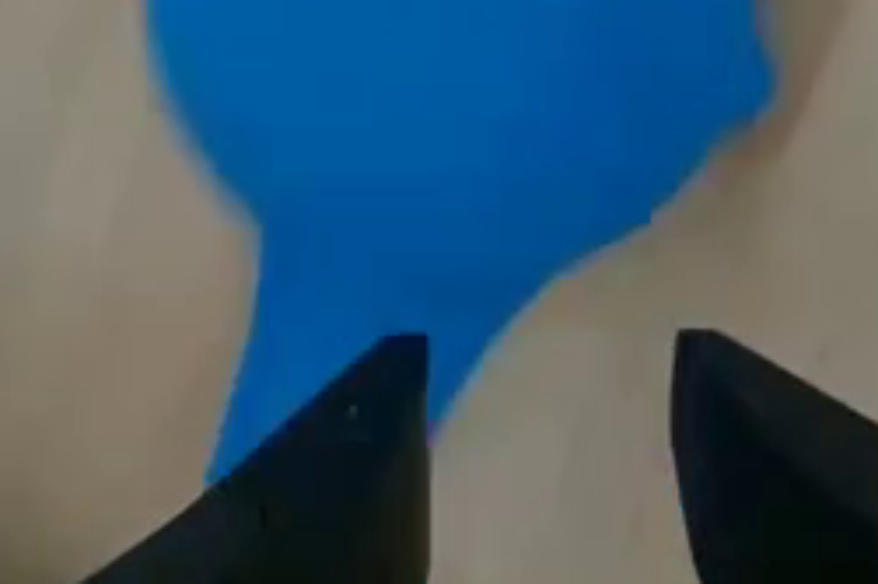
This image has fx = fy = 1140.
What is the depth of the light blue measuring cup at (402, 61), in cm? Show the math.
Actual size ≈ 8.2 cm
Opposite edges: (167, 92), (760, 14)
Size in pixels = √((760 − 167)² + (92 − 14)²) = 598 px
Depth = focal length × actual size ÷ size in pixels = 1140 × 8.2 ÷ 598 = 15.6 cm
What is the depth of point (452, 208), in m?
0.159
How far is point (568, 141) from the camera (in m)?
0.154
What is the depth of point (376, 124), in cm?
15.7
